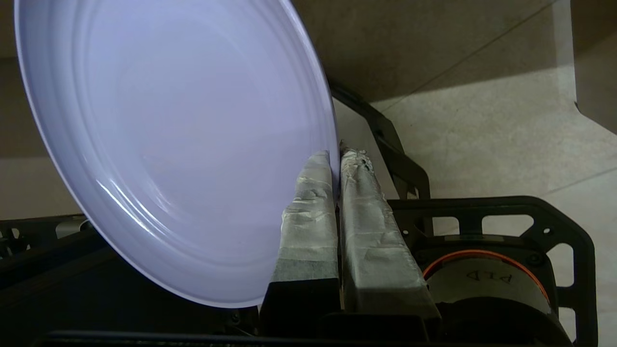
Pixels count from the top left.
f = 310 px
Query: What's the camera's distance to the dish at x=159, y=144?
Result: 19.7 centimeters.
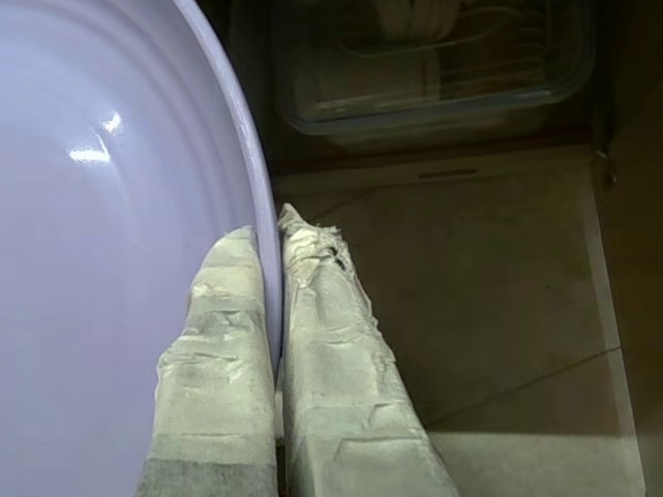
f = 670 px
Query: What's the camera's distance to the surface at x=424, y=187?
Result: 97.1 centimeters.
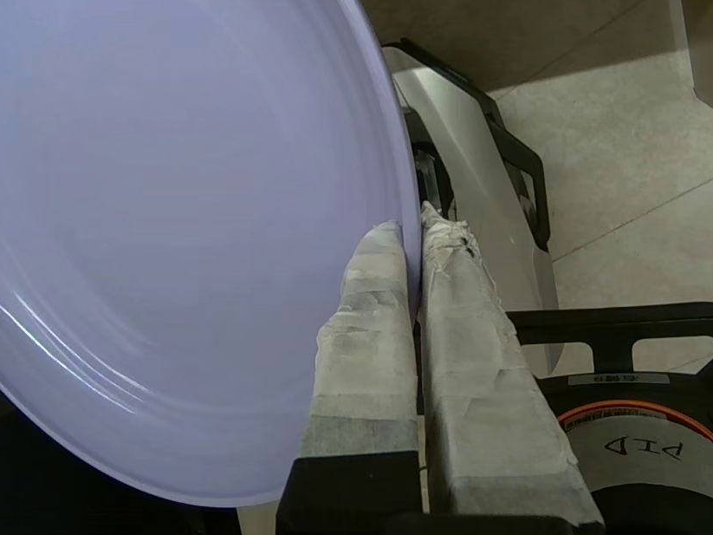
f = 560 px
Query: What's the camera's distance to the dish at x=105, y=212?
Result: 18.9 centimeters.
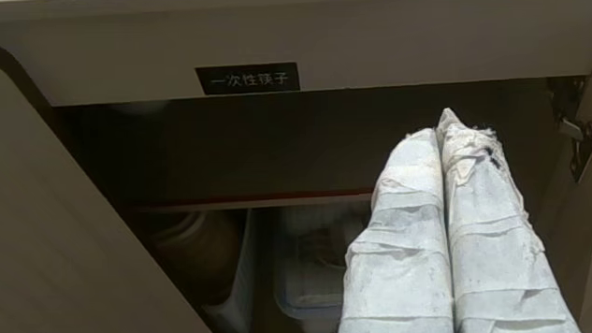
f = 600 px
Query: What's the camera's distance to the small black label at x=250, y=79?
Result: 43.3 centimeters.
